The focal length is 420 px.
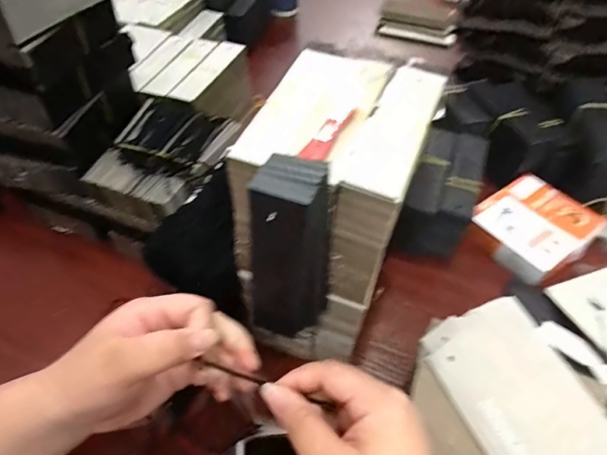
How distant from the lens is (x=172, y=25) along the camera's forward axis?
1.957ft

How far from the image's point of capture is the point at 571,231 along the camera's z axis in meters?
0.449

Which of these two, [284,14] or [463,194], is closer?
[463,194]

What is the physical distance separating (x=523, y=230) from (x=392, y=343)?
188mm

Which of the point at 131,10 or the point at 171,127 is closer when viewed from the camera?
the point at 171,127

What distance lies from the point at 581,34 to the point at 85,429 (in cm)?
62.4

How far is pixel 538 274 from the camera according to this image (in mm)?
424

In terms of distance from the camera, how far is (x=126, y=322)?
0.244 meters

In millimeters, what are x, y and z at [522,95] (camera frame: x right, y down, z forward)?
(278, -167, 554)

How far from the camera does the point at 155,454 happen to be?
0.326m

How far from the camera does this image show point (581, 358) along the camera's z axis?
0.341 meters

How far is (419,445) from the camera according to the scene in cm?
20.6

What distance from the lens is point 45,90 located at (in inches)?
13.48

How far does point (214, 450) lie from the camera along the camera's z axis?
323mm

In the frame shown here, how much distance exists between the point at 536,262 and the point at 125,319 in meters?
0.381

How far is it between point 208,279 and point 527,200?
1.209 ft

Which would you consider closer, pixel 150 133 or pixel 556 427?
pixel 556 427

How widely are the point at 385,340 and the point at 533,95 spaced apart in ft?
1.264

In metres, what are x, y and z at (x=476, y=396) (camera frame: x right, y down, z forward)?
(0.117, 0.114, 0.285)

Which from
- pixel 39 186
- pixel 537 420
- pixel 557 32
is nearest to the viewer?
pixel 537 420

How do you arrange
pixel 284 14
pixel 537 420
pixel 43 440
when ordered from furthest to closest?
pixel 284 14, pixel 537 420, pixel 43 440

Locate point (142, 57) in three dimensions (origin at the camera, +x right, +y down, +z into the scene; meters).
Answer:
(-0.193, -0.203, 0.506)

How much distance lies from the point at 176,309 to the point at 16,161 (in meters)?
0.253
